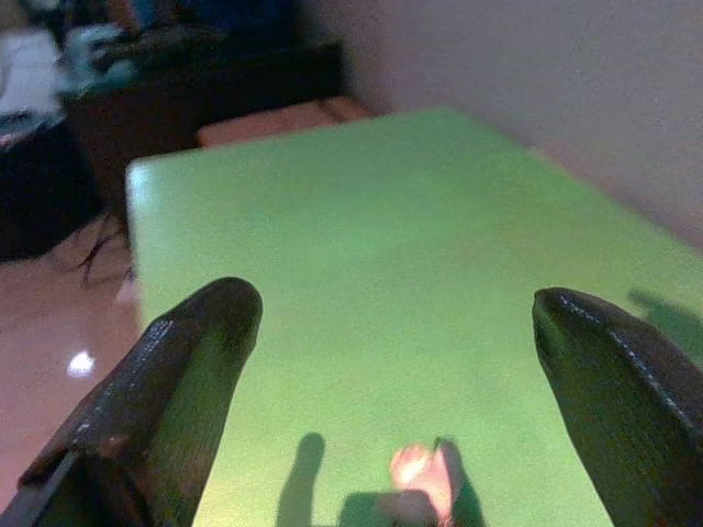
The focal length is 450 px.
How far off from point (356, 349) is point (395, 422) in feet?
0.196

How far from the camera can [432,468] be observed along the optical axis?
22.5 cm

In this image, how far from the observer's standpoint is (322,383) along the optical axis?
28.6 cm

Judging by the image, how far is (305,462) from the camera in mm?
247

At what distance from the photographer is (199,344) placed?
72 mm

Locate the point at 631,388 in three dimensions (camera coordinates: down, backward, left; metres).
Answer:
(0.019, -0.068, -0.043)

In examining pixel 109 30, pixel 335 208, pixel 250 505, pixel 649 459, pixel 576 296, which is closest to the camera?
pixel 649 459

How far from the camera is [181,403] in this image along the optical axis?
0.214ft

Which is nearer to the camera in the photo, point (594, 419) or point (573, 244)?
point (594, 419)

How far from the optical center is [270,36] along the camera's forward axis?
2.972ft

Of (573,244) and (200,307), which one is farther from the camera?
(573,244)

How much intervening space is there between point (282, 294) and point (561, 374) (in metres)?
0.278

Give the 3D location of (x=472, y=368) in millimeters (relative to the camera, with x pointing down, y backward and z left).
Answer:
(69, -295, -79)

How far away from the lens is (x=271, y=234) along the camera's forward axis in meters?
0.414

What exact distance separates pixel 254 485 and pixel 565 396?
0.198 metres

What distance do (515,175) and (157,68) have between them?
2.220ft

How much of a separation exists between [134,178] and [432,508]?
455mm

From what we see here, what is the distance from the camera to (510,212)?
43.5cm

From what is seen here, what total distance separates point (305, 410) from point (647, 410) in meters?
0.229

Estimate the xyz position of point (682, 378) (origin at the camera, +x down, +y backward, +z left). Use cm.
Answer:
(1.6, -6.3, -4.7)

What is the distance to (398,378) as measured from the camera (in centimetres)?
29.0

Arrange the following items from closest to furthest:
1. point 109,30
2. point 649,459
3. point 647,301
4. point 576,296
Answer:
point 649,459
point 576,296
point 647,301
point 109,30

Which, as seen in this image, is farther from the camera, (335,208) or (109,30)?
(109,30)
